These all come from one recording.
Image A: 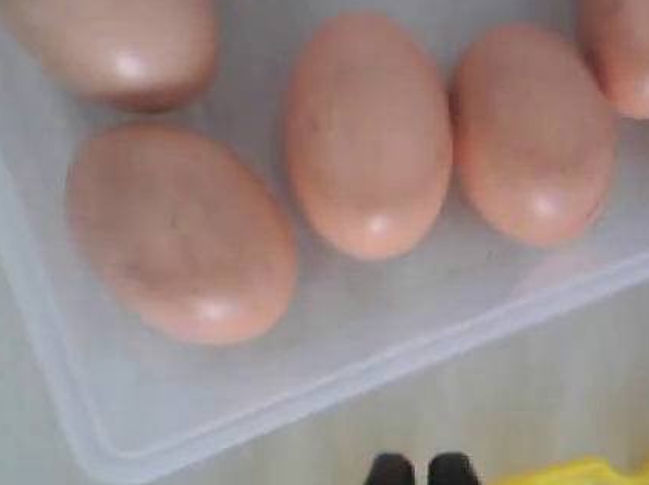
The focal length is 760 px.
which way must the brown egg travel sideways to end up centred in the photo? Right.
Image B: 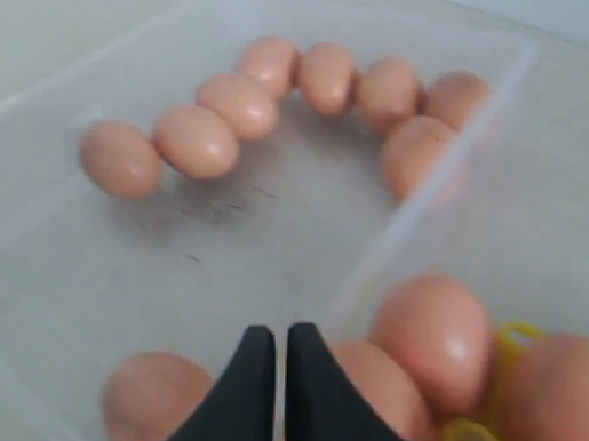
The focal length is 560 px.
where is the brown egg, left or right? Left.
